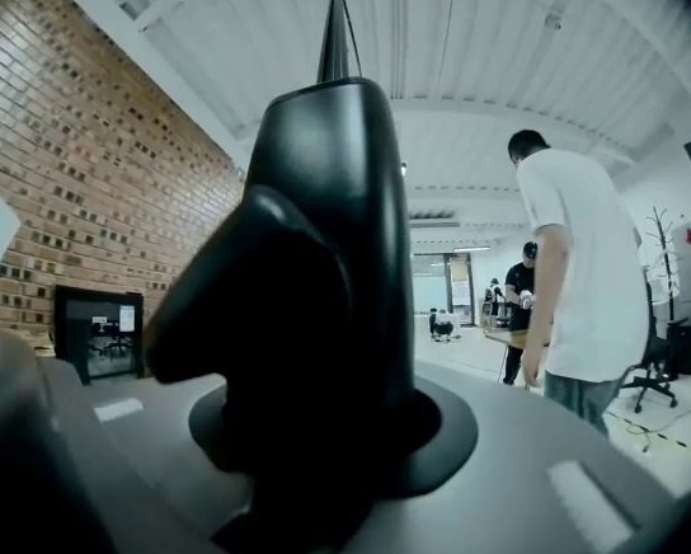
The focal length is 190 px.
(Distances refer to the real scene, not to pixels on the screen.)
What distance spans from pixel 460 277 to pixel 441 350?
267.8cm

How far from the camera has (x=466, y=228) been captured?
4139 millimetres

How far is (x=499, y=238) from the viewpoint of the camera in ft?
14.800

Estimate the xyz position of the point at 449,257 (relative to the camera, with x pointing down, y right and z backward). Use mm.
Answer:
(-530, 2964, -5106)

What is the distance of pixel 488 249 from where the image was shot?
15.551 feet

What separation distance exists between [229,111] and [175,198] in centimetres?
108.1

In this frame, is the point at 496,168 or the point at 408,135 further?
the point at 496,168

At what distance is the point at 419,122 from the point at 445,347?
3.668 metres

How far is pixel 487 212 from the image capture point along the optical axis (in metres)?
3.352

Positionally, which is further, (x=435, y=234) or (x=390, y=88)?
(x=435, y=234)

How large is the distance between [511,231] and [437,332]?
3172 millimetres

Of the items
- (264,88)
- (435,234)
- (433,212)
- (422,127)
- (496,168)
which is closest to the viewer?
(264,88)

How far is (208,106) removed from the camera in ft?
3.663

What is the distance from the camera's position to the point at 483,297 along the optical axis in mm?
4864

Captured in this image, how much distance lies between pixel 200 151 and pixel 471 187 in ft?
11.571

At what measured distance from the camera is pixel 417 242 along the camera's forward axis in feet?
16.811

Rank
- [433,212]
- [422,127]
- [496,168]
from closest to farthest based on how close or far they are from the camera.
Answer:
[422,127]
[496,168]
[433,212]

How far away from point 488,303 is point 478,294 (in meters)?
0.441

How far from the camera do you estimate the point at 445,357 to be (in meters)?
2.845

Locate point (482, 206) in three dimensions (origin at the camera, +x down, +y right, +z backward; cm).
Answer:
(-130.3, 263.1, -309.6)

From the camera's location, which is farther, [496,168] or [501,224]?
[501,224]

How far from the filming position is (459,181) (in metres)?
2.443

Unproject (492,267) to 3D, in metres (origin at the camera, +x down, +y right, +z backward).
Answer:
(-0.206, 4.154, -4.703)
